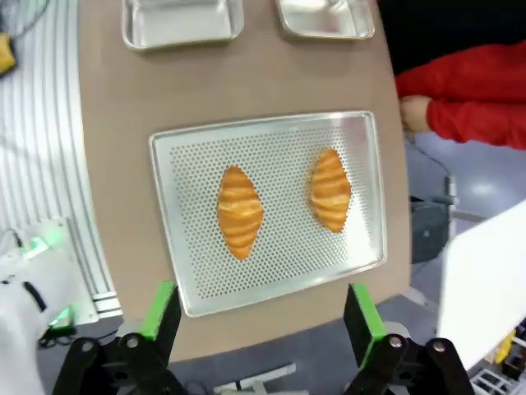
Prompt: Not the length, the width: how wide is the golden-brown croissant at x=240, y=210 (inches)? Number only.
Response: 2.7

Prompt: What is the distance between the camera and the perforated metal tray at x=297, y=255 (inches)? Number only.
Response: 20.8

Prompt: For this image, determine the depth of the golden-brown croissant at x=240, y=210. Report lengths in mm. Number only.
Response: 442

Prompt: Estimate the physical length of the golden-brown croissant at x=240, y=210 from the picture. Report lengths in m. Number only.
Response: 0.144

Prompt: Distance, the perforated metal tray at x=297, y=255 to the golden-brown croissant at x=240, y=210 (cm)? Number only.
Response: 15.3

